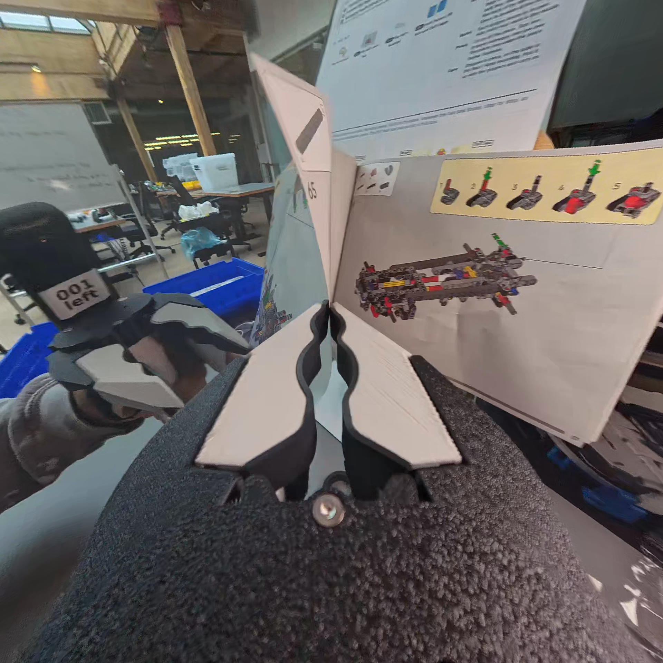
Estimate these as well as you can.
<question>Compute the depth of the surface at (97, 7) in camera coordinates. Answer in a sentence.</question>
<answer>The camera sees the surface at (97, 7) at a depth of 3.615 meters.</answer>
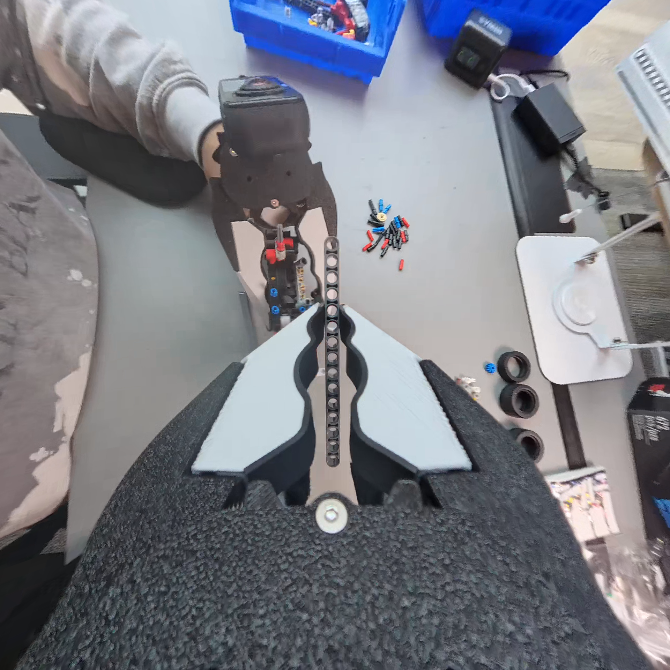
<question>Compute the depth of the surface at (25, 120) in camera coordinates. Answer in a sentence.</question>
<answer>The camera sees the surface at (25, 120) at a depth of 0.345 meters.</answer>
